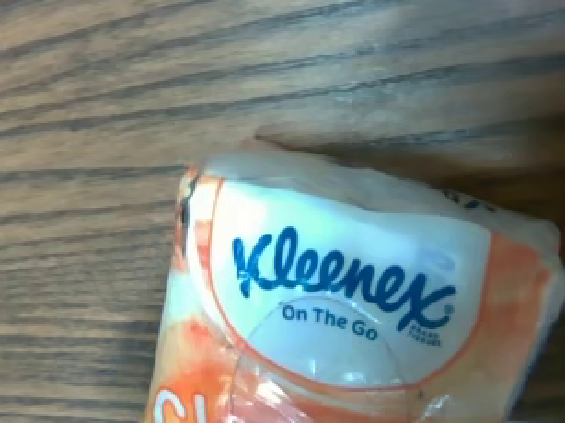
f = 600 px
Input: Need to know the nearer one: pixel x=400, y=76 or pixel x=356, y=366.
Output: pixel x=356, y=366
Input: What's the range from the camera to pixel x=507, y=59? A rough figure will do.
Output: 92 mm
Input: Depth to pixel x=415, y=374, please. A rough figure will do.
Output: 73 mm
